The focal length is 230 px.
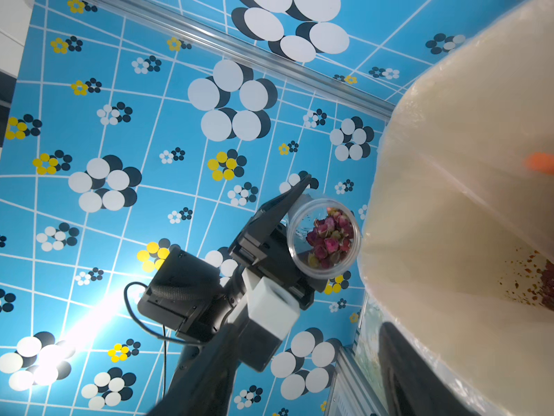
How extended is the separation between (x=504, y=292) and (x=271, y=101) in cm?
61.9

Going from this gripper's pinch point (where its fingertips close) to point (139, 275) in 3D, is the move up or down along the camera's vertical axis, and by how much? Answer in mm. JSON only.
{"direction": "down", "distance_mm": 120}

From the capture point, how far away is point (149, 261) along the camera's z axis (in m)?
0.671

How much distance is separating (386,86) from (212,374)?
73.7cm

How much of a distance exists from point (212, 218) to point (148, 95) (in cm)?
33.0

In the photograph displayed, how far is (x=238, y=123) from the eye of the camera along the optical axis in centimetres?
65.0

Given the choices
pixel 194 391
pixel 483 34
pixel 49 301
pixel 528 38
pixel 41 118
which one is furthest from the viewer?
pixel 49 301

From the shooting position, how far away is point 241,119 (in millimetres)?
650

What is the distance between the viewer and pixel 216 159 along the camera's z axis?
0.655 meters

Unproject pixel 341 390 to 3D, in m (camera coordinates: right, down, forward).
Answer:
(0.194, 0.499, 0.673)

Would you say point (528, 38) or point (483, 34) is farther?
point (483, 34)

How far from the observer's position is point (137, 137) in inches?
24.75

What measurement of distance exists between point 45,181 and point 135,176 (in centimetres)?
19.2

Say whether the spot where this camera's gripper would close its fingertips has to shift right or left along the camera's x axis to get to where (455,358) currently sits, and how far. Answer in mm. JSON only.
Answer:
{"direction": "right", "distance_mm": 96}

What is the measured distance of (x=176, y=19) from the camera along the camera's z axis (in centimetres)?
59.7

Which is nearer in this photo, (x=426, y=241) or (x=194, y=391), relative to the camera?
(x=194, y=391)

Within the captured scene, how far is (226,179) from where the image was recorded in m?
0.665

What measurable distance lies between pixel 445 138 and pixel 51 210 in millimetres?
829

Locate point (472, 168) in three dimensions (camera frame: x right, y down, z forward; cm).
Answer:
(20.2, -3.8, 21.9)

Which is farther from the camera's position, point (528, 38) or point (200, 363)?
point (528, 38)

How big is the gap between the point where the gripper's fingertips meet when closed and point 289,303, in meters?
0.077

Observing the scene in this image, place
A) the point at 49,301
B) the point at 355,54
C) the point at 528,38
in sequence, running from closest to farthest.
the point at 528,38 < the point at 355,54 < the point at 49,301

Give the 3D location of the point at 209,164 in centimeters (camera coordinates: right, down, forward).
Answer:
(-17.9, -11.1, 65.6)

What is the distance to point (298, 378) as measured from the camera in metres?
0.734

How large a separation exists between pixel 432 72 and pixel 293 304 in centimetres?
22.0

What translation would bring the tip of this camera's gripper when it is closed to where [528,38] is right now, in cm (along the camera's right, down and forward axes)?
(14.2, -14.6, 2.8)

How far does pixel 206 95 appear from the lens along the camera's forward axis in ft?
2.079
